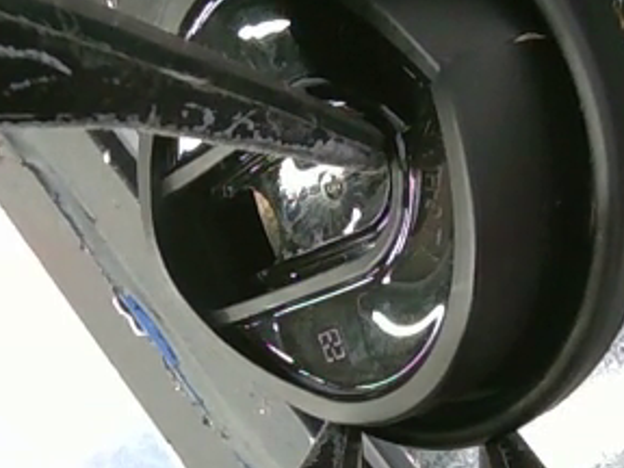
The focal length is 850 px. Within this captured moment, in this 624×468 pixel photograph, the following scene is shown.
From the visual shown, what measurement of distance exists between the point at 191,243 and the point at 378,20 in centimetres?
5.7

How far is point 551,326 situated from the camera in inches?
4.34

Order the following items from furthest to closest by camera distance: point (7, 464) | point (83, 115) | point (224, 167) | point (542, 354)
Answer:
point (7, 464) > point (224, 167) > point (542, 354) > point (83, 115)

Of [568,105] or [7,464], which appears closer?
[568,105]

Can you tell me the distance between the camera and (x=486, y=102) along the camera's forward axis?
100 millimetres

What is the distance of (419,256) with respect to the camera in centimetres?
11.2

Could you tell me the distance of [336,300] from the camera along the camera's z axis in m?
0.125

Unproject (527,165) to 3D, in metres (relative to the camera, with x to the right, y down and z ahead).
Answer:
(0.026, -0.008, 0.102)

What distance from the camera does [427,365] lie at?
0.361ft

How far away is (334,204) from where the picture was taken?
126 mm

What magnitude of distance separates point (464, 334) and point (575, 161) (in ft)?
0.085

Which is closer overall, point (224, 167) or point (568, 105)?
point (568, 105)

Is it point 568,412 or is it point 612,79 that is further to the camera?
point 568,412

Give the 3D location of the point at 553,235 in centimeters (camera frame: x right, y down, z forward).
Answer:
(3.1, 0.0, 10.5)

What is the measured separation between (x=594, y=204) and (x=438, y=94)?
2.4 cm

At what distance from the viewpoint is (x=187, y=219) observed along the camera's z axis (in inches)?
5.73

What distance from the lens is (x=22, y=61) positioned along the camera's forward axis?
78 millimetres

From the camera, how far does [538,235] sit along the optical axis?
0.104 metres

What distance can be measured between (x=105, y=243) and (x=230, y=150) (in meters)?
0.307

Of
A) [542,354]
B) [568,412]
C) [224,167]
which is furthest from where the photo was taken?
[568,412]

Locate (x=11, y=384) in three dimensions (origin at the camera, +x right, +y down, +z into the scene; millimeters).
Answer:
(-208, 107, 622)

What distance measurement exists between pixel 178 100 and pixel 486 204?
36 mm

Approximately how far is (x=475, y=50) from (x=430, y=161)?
1.5 cm
